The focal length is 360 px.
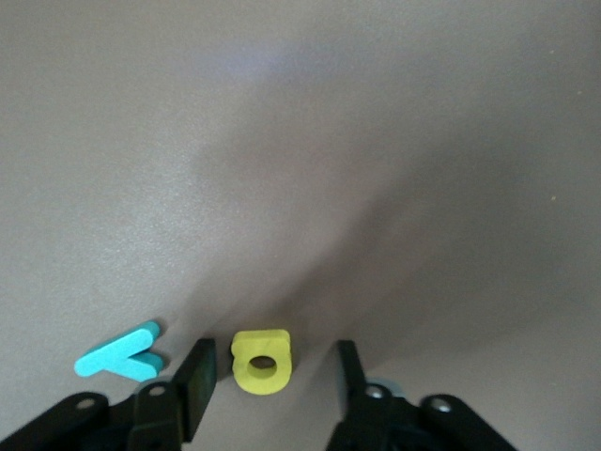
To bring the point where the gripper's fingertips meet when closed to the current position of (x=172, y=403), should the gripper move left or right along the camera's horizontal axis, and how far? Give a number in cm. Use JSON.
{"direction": "left", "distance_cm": 2.9}

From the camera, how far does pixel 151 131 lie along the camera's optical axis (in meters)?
0.143

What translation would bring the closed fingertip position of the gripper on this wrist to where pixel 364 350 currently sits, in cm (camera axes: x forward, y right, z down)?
(-0.7, 3.8, -0.6)

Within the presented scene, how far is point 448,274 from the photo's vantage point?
0.503 feet

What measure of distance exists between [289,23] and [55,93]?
0.311 feet

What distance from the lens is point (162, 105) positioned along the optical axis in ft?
0.465

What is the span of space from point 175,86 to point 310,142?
0.057 meters

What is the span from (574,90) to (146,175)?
175 mm

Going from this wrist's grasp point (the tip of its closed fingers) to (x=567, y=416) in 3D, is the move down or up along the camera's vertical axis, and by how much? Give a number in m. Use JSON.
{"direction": "down", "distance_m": 0.026}

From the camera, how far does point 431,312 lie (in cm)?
15.5

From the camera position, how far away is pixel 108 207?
147 millimetres

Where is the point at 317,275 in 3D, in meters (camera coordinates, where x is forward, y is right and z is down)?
(0.152, 0.006, 0.020)

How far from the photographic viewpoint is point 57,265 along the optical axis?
149 mm

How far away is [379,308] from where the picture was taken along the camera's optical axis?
0.507ft

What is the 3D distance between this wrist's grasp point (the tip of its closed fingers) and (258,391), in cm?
1.7

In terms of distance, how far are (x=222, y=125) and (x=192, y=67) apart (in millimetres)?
25

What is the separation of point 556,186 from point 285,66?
0.121 metres

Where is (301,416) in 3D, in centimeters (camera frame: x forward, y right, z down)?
(16.1, 0.0, 8.4)

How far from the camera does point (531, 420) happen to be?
0.163 m

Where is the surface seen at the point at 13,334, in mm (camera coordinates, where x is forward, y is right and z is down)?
(153, -123, 45)

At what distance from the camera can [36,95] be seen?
140 mm

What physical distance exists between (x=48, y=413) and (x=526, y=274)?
17.9cm
